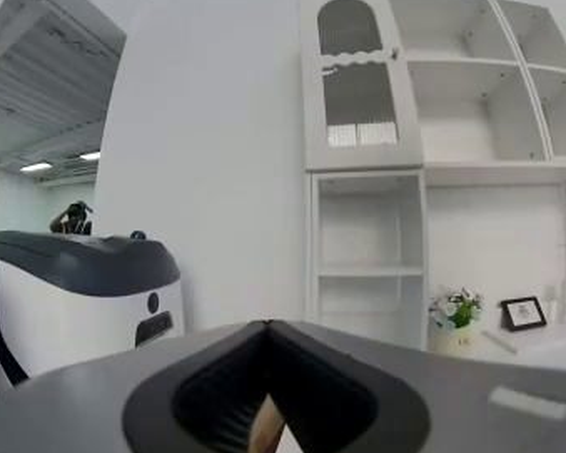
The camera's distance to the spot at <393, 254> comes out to 80.6 cm.
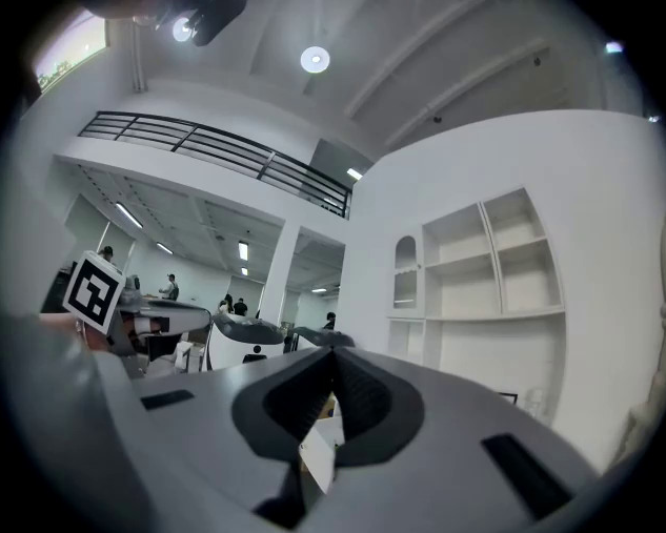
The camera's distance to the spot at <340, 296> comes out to 217.1 cm.
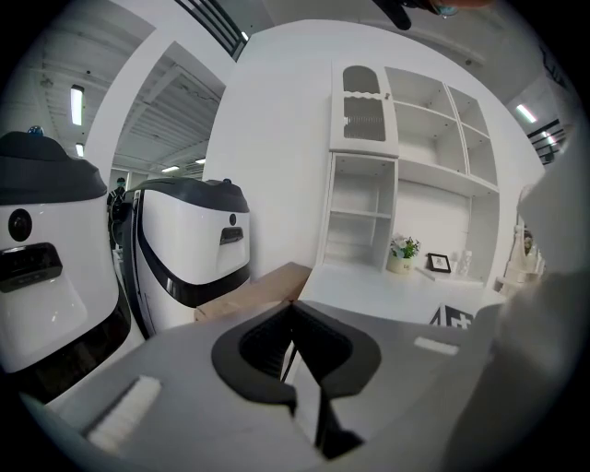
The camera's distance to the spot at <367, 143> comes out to 47.9 cm.
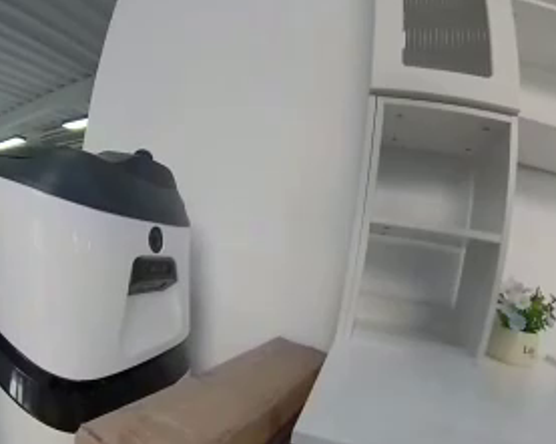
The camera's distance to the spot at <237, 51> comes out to 100.6 cm.
